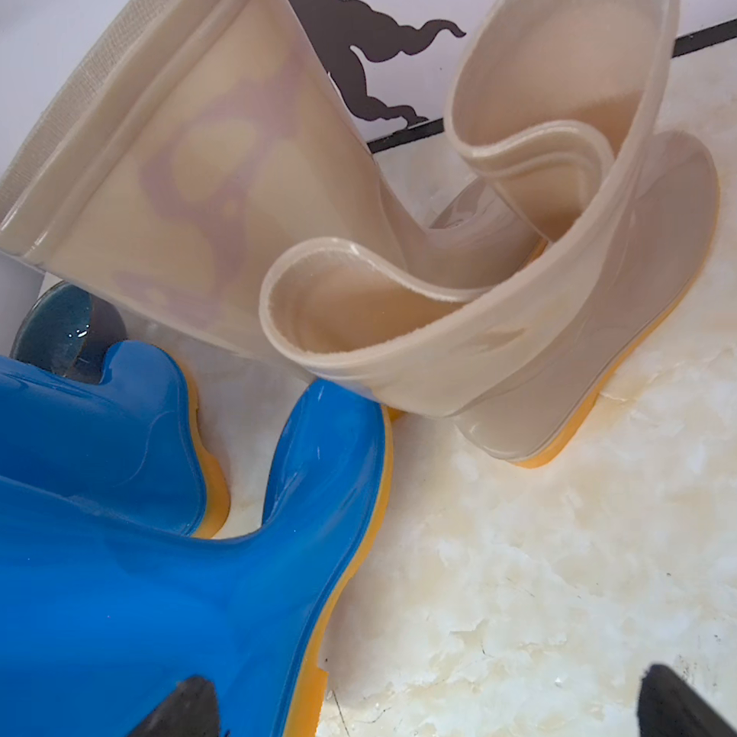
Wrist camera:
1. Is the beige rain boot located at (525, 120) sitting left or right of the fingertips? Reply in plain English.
Right!
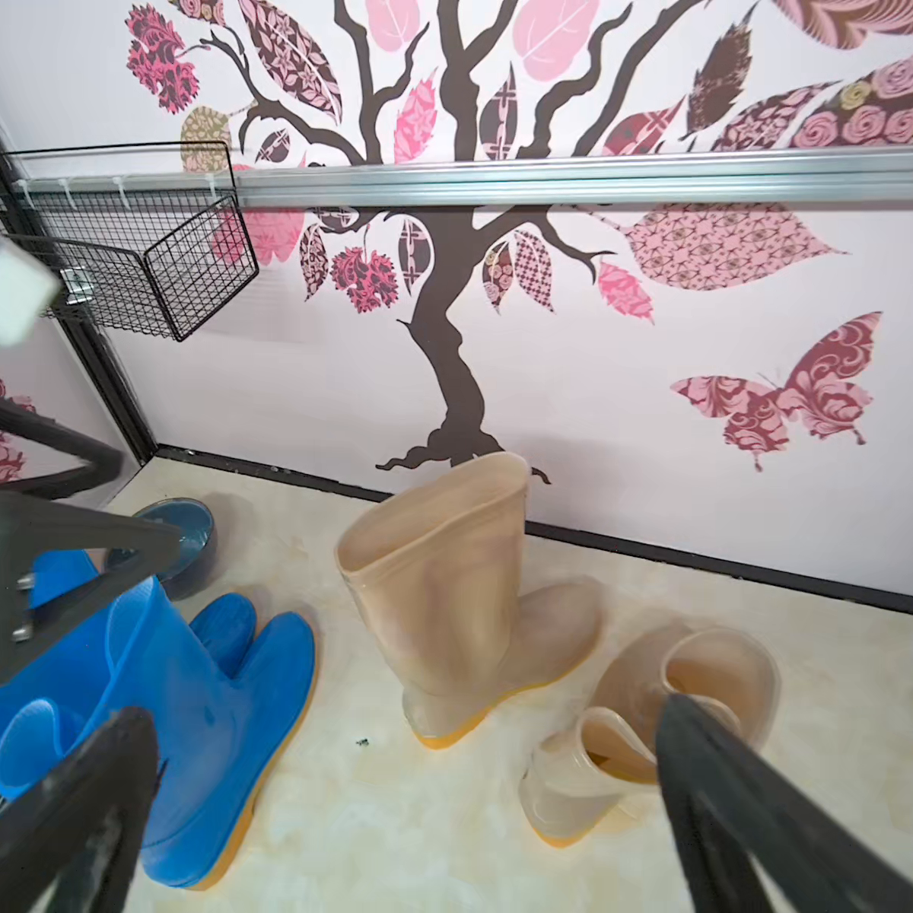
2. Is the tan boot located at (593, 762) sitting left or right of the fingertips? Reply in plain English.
Right!
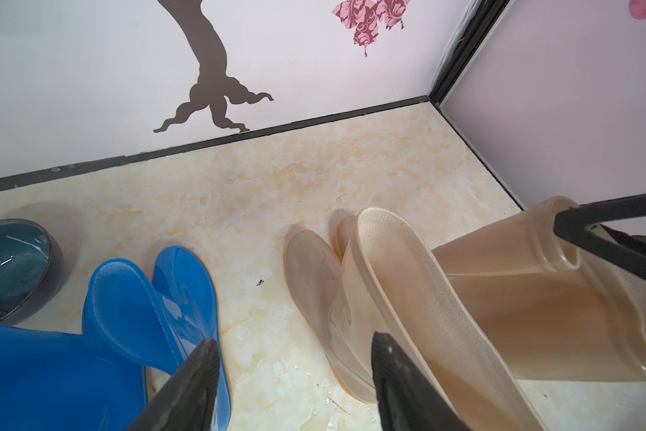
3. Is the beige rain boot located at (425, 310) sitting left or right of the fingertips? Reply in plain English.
Right!
